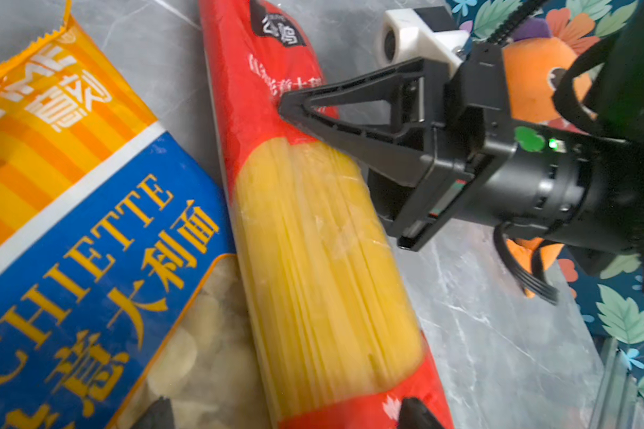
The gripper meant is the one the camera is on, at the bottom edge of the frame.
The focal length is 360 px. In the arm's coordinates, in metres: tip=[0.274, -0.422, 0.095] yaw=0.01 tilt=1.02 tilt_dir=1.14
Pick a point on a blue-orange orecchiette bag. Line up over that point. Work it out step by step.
Blue-orange orecchiette bag: pixel (22, 280)
Going straight down, the gripper lands at: (230, 415)
Offset right in the image ≈ -0.065 m
Offset up in the image ≈ 0.033 m
Image right, in the arm's axes = (cos(yaw), sin(yaw)) = (cos(0.01), sin(0.01)) = (1.000, 0.010)
Image up, in the arm's axes = (-sin(yaw), cos(yaw)) = (-0.010, 1.000)
Move = offset right × image right + offset up × image up = -0.065 × (1.000, 0.010) + 0.033 × (-0.010, 1.000) = (-0.065, 0.032) m
New position = tip + move = (0.274, -0.422) + (-0.065, 0.032) = (0.209, -0.390) m
Distance to move = √((-0.065)² + 0.032²) = 0.072 m
Lined up before the move (within 0.02 m)? 0.072 ≥ 0.02, so no
